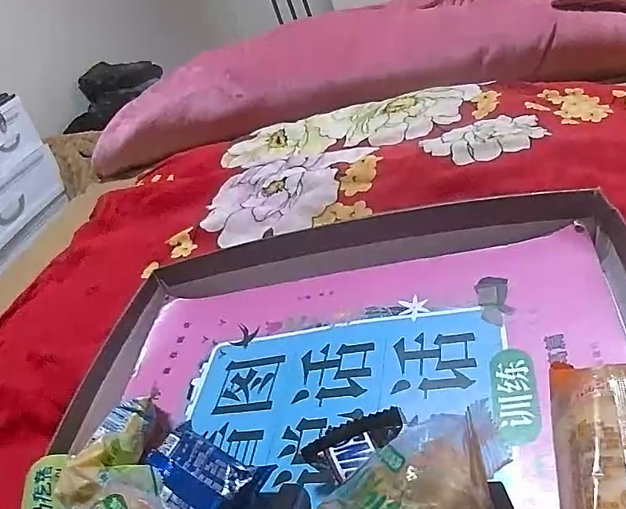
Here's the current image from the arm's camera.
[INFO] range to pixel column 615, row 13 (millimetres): 500
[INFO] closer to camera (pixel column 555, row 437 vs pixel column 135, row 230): pixel column 555, row 437
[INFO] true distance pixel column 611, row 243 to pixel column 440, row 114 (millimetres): 272
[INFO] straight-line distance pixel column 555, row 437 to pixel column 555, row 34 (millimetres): 560
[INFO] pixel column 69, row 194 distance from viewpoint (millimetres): 1602
